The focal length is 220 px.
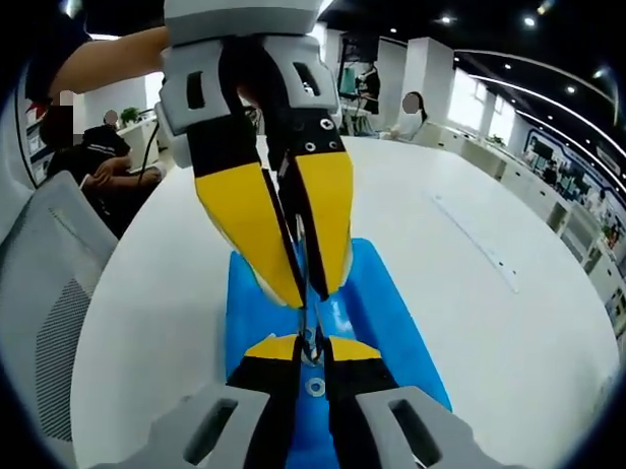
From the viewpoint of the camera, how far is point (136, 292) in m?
0.18

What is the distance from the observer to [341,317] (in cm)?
18.4

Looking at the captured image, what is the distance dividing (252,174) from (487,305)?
29.2 cm

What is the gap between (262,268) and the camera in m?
0.06

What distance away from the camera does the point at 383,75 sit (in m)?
3.31

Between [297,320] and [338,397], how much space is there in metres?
0.13

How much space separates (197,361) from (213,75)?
0.637 feet

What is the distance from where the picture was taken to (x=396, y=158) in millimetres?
598

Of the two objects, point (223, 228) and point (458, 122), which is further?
point (458, 122)

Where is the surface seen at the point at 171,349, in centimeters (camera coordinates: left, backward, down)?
(12.5, -13.9, 10.0)

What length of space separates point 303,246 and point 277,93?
0.06m

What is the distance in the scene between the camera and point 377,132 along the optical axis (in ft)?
7.61

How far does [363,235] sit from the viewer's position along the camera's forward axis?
28.6 centimetres

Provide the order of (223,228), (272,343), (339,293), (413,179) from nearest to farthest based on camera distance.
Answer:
1. (223,228)
2. (272,343)
3. (339,293)
4. (413,179)

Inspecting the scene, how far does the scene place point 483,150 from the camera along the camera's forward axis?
81.32 inches

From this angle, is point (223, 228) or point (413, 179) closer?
point (223, 228)

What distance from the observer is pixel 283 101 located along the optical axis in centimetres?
7.3

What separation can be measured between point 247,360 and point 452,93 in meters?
5.02

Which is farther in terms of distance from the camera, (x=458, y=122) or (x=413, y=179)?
(x=458, y=122)

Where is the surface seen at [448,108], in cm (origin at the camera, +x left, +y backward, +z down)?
(-270.6, -312.8, -256.9)

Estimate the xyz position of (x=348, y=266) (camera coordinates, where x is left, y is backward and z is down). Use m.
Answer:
(-0.012, -0.075, 0.011)

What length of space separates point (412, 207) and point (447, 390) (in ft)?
1.01

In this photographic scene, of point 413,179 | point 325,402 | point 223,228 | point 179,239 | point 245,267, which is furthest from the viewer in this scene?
point 413,179
